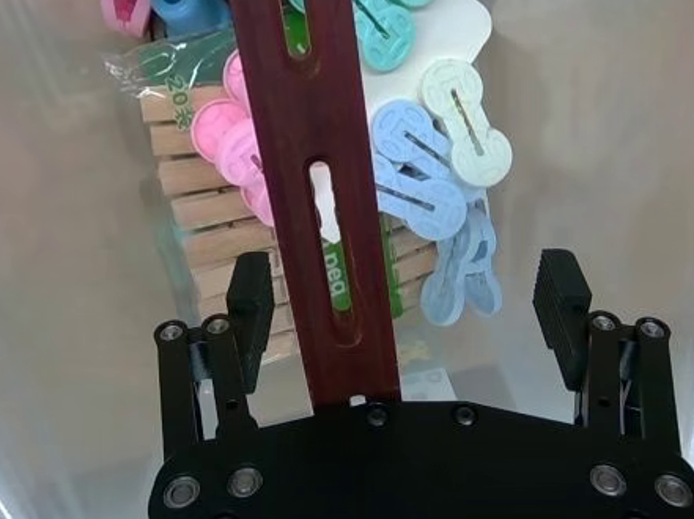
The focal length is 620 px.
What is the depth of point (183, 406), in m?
0.138
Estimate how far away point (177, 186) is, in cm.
24.2
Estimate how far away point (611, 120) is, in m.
0.287
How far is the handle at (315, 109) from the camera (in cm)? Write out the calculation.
Actual size ≈ 2.0 cm
Opposite edges: (253, 122), (364, 100)
Size in pixels = √((364 − 253)² + (122 − 100)²) = 113 px
Depth = focal length × actual size / size in pixels = 620 × 2.0 / 113 = 11.0 cm
